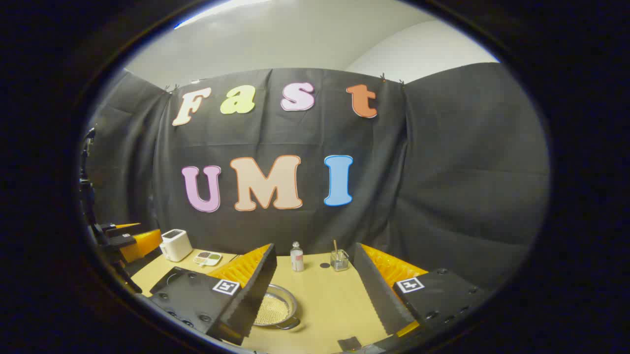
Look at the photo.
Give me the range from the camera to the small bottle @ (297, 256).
approximately 68.5 cm

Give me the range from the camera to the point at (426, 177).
approximately 76.1 cm

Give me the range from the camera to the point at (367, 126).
approximately 93.6 cm

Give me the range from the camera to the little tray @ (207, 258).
approximately 70.0 cm

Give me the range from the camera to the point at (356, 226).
approximately 92.6 cm

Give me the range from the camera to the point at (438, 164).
approximately 68.5 cm

